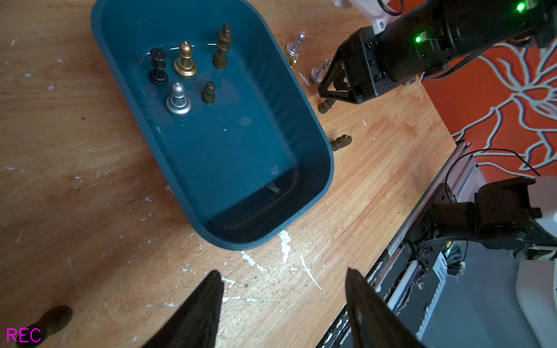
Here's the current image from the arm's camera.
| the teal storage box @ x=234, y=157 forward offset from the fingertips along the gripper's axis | 159 mm |
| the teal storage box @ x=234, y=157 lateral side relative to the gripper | left |
